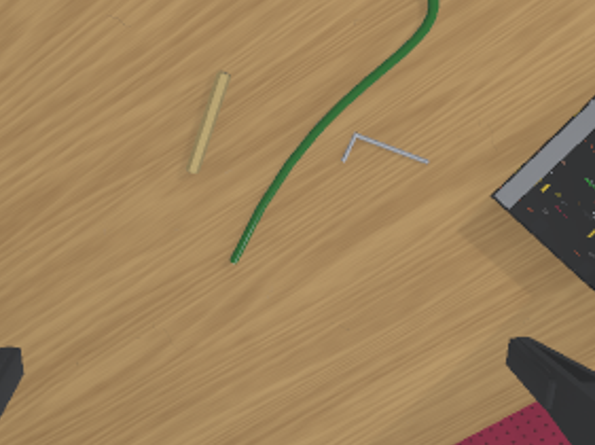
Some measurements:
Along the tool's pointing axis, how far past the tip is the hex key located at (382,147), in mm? 255 millimeters
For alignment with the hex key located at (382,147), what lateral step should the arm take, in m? Right by 0.101 meters
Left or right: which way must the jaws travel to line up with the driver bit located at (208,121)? Left
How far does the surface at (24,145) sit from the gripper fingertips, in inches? 11.1 inches
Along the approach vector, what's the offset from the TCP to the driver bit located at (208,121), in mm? 243 millimeters
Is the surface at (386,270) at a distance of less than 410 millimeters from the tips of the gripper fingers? Yes
